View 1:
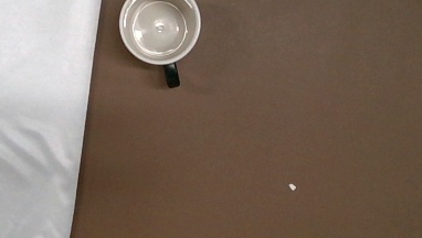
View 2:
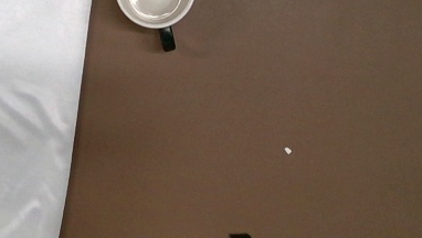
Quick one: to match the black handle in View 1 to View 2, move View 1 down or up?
up
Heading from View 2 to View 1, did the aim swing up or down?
up
